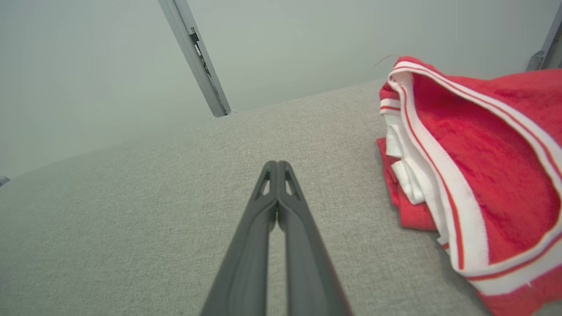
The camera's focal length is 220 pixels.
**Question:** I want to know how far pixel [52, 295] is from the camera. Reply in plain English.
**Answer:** Its depth is about 7.1 inches.

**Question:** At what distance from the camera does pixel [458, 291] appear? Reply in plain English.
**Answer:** Around 5.1 inches.

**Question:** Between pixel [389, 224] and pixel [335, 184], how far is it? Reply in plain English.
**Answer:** Best guess: 2.3 inches.

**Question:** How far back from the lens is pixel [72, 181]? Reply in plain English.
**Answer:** Its depth is about 13.5 inches.

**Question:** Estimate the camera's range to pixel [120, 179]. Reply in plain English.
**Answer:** Close to 12.0 inches.

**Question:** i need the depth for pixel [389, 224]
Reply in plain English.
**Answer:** I'd say 6.6 inches.

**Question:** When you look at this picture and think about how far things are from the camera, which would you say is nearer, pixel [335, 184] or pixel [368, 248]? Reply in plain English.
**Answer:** I'd say pixel [368, 248].

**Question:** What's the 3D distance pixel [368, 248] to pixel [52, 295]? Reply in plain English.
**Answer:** About 11.0 inches.

